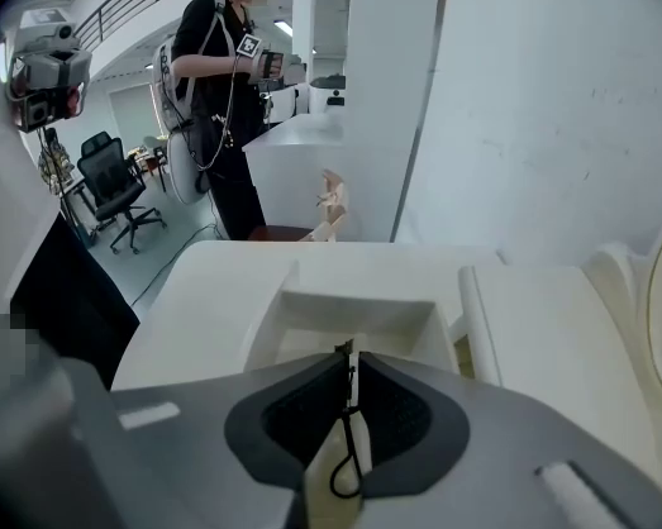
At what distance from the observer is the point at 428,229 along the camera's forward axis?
1.764 ft

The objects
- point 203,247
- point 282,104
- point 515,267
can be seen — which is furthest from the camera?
point 282,104

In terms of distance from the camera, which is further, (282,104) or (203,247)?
(282,104)

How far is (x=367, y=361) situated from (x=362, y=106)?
2.406 ft

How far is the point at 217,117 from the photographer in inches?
23.00

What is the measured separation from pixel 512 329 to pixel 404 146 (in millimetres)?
741

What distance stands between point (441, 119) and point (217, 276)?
0.65m

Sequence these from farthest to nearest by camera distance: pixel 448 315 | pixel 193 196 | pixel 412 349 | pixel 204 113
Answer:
pixel 193 196, pixel 204 113, pixel 448 315, pixel 412 349

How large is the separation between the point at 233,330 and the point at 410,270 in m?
0.21

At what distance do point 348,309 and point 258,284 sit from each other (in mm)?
128

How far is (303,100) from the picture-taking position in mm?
1778

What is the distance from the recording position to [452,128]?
361 mm

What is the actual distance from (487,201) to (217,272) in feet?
1.46

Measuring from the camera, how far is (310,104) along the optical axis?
1.61 metres

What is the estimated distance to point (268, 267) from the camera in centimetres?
23.5

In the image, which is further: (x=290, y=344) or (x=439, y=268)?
(x=439, y=268)

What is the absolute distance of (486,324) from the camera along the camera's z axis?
0.251 feet

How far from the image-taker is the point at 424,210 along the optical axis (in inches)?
22.34

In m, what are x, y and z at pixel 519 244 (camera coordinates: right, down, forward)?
(0.268, -0.029, 0.197)

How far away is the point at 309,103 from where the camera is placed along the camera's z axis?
1627 mm

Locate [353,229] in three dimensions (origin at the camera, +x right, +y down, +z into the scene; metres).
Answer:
(0.110, -0.171, 0.921)

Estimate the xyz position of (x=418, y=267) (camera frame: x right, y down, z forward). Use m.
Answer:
(0.111, 0.004, 0.227)
